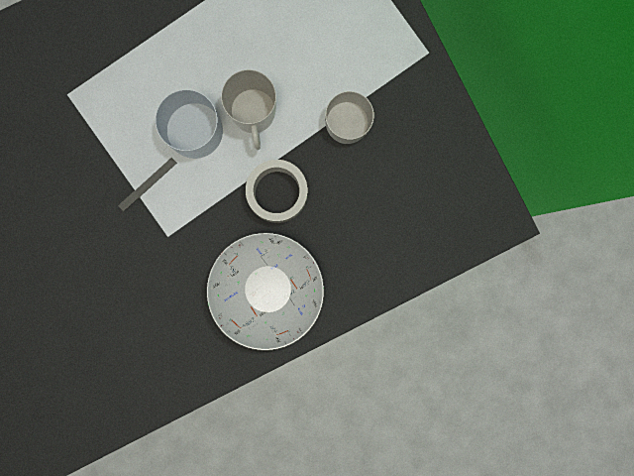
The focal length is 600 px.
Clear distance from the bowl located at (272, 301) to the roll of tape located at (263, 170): 3 centimetres
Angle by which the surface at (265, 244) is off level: 56 degrees
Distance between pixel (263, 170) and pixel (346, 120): 17 centimetres
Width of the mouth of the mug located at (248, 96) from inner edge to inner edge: 8 centimetres
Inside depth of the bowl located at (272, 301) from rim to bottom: 7 centimetres
